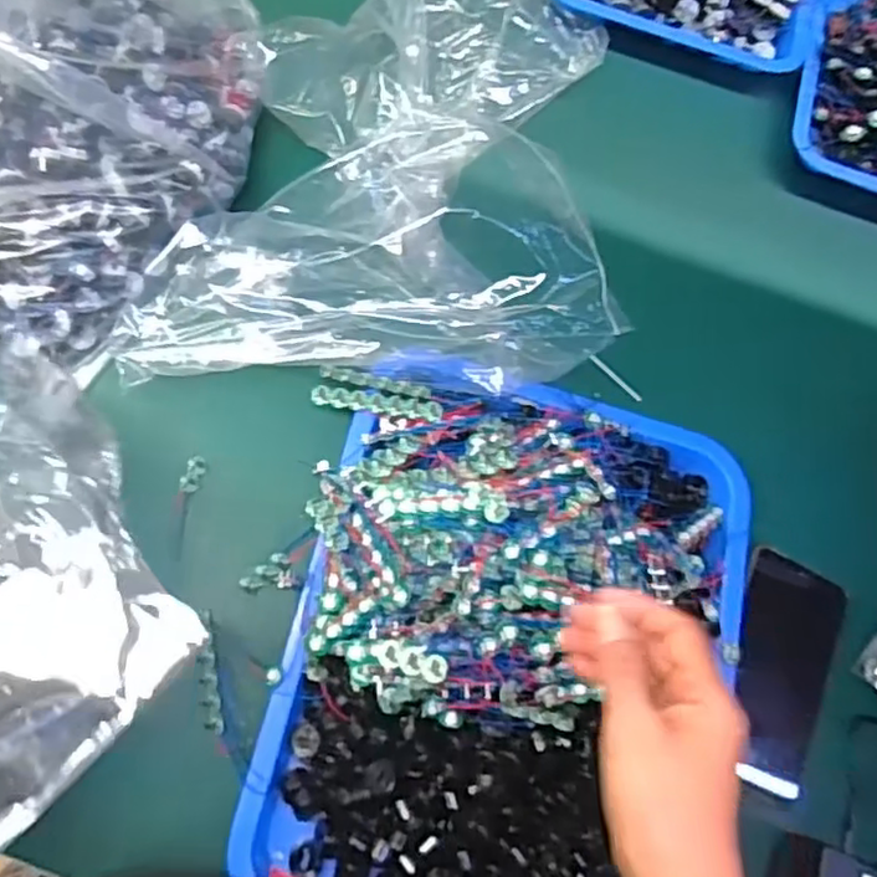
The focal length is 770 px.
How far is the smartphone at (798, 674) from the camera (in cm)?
57.2
